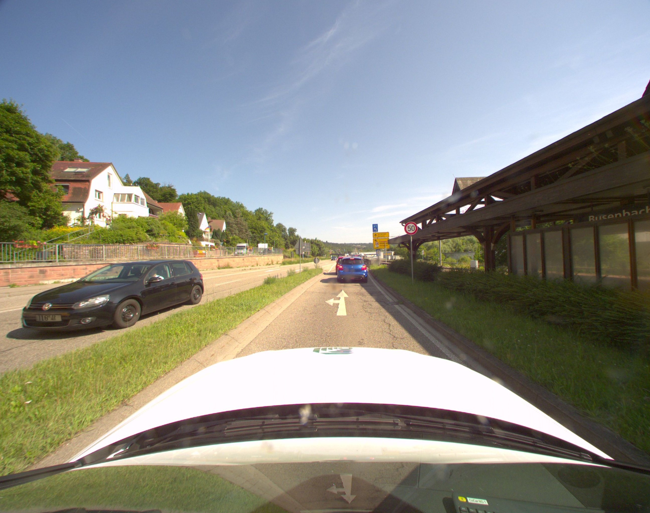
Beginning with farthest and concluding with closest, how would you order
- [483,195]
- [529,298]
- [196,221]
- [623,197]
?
[196,221] > [483,195] > [623,197] > [529,298]

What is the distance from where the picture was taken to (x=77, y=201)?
88.6ft

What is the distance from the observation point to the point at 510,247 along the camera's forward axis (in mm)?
7685

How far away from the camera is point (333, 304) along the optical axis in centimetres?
740

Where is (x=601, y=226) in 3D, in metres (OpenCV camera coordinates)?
(5.70, -0.59, 5.09)

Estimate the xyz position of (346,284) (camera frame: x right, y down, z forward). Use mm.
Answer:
(850, 1499, 12403)

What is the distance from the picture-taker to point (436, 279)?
387 inches

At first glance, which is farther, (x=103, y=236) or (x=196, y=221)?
(x=196, y=221)

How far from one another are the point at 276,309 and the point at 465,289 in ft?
19.2

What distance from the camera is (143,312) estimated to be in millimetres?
5729

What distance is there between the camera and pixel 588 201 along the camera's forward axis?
601 cm

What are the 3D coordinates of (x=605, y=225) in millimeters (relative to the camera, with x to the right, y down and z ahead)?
(5729, -611, 5045)

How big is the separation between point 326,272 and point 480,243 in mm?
12500

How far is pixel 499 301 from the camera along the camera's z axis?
21.1 ft

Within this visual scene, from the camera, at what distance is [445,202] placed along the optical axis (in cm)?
1347

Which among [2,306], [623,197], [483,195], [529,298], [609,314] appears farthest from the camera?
[483,195]

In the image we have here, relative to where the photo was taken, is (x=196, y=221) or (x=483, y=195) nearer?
(x=483, y=195)

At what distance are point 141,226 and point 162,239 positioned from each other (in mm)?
3496

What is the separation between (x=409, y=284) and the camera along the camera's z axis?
1055 cm

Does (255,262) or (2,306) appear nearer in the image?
(2,306)

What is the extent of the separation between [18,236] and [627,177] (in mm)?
31497

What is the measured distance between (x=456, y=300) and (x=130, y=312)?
27.2 ft

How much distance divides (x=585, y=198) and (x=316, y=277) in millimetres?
12734
